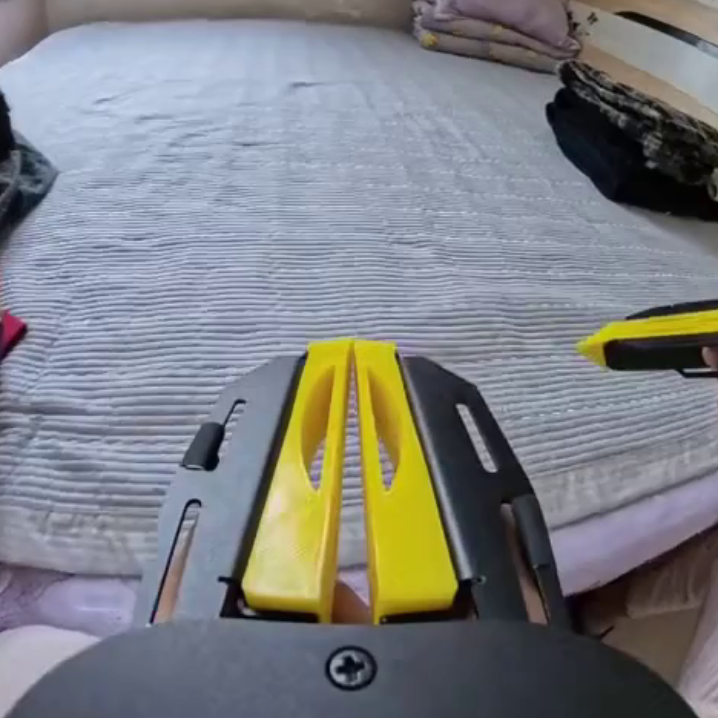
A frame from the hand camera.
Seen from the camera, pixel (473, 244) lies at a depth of 63.0 cm.
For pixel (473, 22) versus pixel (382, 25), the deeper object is pixel (382, 25).
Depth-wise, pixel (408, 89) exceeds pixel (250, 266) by 61.9 cm.
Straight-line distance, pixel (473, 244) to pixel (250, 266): 33.3 cm.
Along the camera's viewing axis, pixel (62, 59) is 116.1 cm out.
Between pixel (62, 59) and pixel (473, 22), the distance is 178.9 cm.
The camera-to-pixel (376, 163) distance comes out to 77.4 cm.
